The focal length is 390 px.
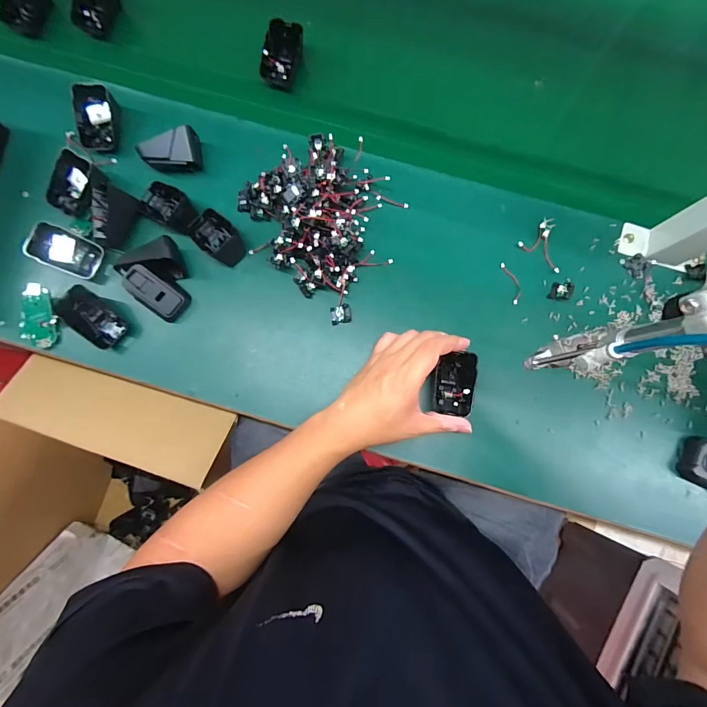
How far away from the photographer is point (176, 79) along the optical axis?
0.49 m

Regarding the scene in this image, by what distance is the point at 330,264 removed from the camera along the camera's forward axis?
0.44 meters

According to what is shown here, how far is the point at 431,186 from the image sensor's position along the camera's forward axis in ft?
1.57

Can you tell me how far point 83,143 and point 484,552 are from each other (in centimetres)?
67.3

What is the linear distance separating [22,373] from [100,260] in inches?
9.75

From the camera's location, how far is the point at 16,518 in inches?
26.08

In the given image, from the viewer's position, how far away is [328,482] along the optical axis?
1.786 ft

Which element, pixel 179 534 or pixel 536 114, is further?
pixel 536 114

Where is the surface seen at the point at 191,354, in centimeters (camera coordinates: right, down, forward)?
(-19.5, 0.1, 46.6)

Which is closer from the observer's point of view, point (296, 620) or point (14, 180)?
point (296, 620)

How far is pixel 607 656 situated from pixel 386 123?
0.97m

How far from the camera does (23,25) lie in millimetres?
499

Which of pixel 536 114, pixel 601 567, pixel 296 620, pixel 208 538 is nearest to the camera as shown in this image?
pixel 296 620

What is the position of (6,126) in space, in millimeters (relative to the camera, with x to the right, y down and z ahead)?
(-434, -285, 484)

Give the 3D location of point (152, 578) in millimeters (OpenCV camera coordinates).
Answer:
(-173, 194, 333)

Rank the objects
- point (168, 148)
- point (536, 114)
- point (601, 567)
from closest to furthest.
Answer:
point (168, 148) < point (536, 114) < point (601, 567)

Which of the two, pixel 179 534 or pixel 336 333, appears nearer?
pixel 179 534

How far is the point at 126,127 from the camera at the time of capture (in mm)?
478

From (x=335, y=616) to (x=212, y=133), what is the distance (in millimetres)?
532

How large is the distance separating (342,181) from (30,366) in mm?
524

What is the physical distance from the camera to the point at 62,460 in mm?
731

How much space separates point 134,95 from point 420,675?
641 millimetres

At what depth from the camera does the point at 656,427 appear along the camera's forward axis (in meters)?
0.43
